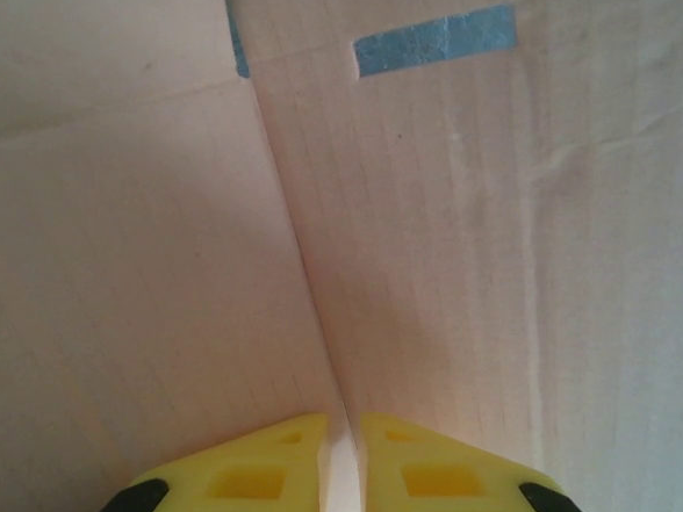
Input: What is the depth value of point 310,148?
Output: 7.4 cm
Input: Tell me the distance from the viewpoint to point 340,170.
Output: 7.5 cm
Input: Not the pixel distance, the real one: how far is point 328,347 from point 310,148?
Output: 3.9 cm
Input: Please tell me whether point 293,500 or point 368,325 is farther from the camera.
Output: point 368,325
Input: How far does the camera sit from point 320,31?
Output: 6.8 cm
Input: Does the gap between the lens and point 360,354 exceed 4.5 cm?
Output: yes
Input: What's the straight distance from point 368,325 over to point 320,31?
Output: 5.1 cm
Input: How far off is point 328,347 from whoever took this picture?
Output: 9.0 cm
